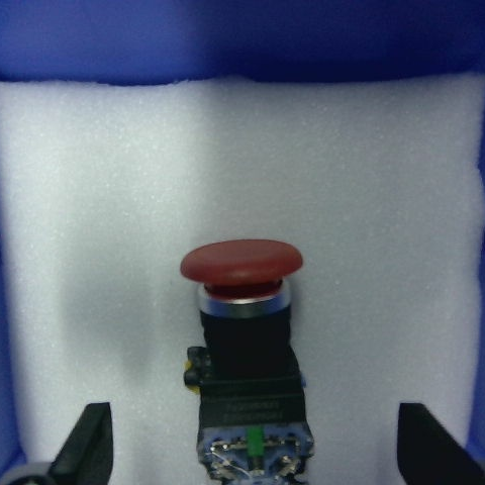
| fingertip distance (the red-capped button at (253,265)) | 57 mm |
